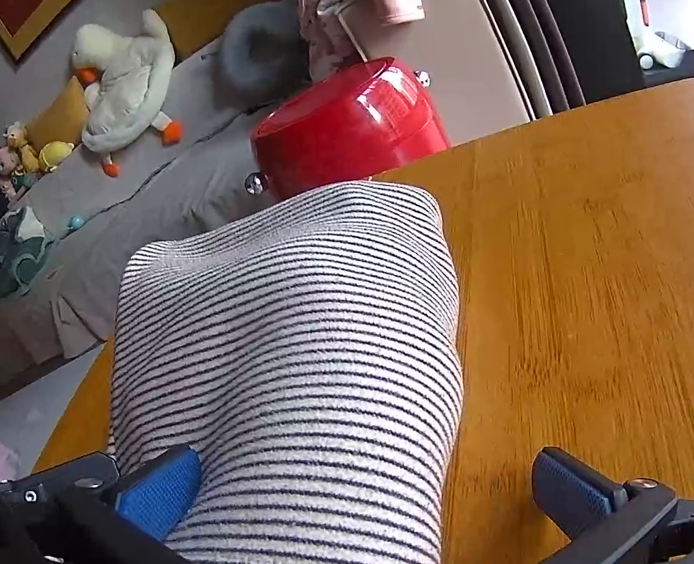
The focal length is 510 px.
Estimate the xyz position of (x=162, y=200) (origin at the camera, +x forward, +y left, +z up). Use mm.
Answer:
(1180, 449, 204)

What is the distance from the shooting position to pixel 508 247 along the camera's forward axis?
24.4cm

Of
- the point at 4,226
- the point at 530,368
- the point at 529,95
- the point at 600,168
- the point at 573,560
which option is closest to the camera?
the point at 573,560

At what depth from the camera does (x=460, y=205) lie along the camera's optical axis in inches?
11.75

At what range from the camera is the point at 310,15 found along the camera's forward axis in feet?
2.845

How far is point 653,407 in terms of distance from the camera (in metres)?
0.140

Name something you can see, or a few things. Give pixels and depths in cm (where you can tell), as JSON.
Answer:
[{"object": "folded striped garment", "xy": [291, 361]}, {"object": "red round pot", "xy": [352, 129], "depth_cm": 59.0}, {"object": "grey sofa", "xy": [100, 211]}, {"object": "wooden table", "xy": [667, 314], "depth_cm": 16.4}]

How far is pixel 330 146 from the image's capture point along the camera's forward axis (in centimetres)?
59.7

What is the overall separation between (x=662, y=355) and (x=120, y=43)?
6.412ft

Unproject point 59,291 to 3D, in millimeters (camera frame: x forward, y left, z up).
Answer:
(1324, 842, -10)

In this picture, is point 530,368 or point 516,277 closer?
point 530,368

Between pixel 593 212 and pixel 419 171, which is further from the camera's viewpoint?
pixel 419 171

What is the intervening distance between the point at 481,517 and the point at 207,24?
5.638 feet

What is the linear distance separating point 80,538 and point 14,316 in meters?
1.731

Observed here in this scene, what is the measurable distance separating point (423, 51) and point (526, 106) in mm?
211

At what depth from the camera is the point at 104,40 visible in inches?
63.07

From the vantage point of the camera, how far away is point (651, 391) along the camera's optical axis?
14.5 centimetres

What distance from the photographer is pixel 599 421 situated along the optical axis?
148mm
